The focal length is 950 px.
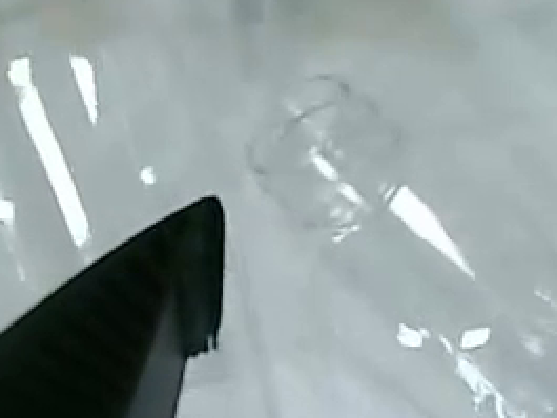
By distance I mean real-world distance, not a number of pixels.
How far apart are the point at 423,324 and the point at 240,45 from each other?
73 mm

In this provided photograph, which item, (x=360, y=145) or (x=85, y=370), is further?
(x=360, y=145)

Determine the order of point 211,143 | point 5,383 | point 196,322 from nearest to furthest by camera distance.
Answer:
point 5,383, point 196,322, point 211,143

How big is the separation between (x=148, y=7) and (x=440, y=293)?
82 mm

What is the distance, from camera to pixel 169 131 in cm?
15.7

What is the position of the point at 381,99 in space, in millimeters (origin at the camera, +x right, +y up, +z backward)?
(17, 18, -159)

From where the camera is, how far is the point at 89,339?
0.358 feet

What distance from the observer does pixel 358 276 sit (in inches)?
7.14

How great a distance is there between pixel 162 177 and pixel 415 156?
0.044m

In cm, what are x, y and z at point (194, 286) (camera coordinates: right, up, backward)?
(-1.1, -1.0, -12.7)

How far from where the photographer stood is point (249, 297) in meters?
0.180

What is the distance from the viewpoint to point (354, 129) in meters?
0.162

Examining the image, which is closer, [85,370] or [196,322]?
[85,370]

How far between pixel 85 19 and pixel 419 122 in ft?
0.194

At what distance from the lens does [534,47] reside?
0.157m

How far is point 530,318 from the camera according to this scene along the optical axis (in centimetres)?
19.4

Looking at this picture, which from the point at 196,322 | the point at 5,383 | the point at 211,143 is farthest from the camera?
the point at 211,143

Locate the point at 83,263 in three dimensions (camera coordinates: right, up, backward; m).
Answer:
(-0.035, -0.010, -0.170)

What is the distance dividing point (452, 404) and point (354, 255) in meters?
0.049

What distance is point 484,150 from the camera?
0.168 meters

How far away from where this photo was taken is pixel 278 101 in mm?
157

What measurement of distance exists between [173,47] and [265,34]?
15 mm
